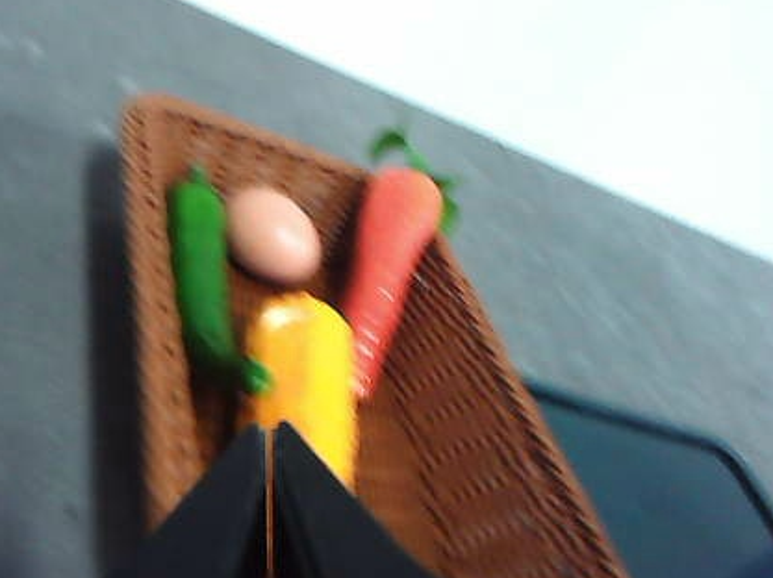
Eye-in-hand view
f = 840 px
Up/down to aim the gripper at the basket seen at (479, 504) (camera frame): Down
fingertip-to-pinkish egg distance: 30.5 centimetres
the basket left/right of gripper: Right
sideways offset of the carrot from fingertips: 6.1 centimetres right
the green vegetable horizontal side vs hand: Left
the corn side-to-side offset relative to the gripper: 1.3 centimetres right
